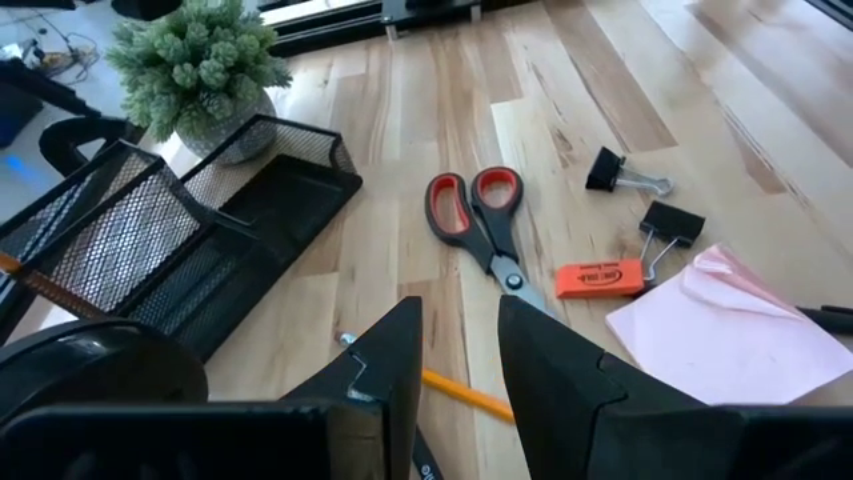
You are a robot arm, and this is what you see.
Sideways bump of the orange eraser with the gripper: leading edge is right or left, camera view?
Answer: Right.
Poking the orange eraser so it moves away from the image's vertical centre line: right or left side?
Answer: Left.
